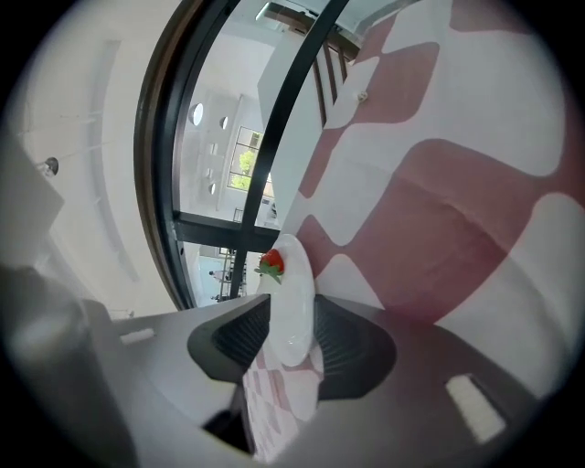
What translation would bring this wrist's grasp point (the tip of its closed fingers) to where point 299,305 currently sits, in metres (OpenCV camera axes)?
(0.013, 0.035, 0.046)

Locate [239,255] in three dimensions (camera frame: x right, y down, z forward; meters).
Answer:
(-0.167, 0.073, 0.398)

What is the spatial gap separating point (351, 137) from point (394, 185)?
0.08 m

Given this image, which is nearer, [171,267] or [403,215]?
[403,215]

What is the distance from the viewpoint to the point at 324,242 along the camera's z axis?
0.460 feet

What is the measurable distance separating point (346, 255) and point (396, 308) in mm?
54

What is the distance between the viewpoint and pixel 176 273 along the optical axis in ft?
1.18

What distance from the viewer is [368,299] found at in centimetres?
8.3

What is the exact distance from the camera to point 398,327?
0.213 ft

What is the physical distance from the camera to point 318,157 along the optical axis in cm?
18.0

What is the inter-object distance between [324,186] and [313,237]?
61 millimetres

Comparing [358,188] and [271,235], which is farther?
[271,235]

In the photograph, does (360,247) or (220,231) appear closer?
(360,247)

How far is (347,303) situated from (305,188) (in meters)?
0.16

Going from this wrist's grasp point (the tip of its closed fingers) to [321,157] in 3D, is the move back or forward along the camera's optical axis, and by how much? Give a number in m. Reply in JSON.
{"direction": "forward", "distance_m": 0.067}

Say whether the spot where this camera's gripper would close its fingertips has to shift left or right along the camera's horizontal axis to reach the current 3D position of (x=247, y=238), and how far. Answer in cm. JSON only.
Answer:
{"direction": "left", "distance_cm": 12.2}

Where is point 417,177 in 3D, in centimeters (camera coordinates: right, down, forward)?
(7.4, -3.2, 6.4)

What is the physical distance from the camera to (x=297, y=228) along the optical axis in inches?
7.94

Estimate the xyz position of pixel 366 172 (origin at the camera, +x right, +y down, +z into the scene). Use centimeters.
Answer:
(5.9, -4.9, 10.3)

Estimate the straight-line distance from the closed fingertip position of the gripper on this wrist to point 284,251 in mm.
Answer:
104

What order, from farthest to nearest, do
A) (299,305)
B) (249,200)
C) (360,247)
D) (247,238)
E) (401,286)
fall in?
(247,238), (249,200), (299,305), (360,247), (401,286)

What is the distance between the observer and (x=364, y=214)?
10.0 centimetres

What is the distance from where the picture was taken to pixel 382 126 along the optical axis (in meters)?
0.09

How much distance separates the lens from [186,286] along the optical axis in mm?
418

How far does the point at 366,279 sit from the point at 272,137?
0.915 feet

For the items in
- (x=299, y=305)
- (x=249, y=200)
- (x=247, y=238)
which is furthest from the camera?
(x=247, y=238)

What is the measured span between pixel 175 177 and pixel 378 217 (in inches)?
13.83
